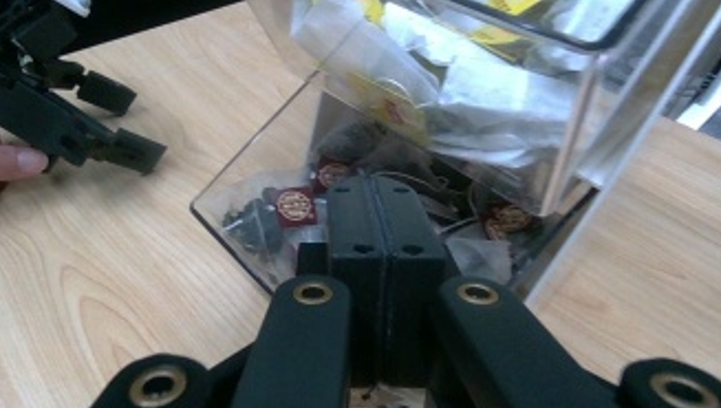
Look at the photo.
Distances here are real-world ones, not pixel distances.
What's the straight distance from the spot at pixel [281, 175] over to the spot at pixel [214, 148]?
15.1 cm
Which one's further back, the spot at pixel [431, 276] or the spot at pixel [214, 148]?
the spot at pixel [214, 148]
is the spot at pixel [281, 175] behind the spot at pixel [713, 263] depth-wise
no
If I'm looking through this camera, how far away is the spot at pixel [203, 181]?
33.8 cm
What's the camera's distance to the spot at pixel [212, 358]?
24.6 cm
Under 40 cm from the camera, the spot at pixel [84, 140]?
yes
